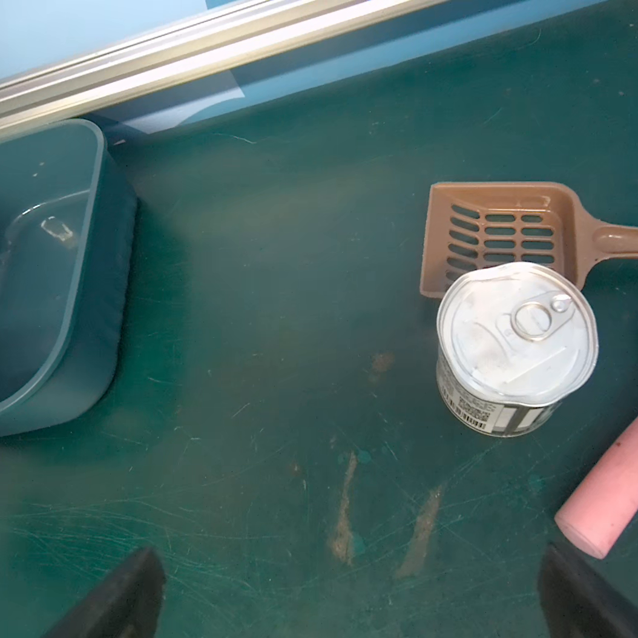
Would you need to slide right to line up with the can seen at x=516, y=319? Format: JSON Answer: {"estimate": true}
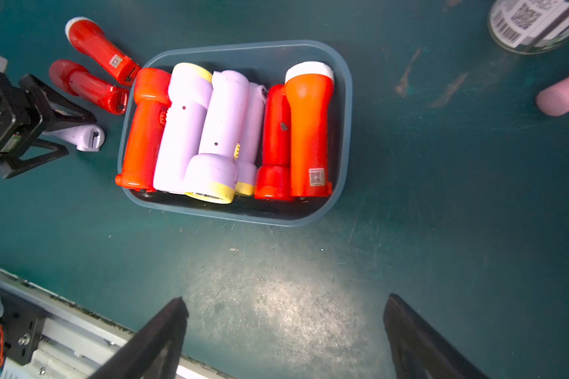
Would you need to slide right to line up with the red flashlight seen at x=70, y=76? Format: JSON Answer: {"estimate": false}
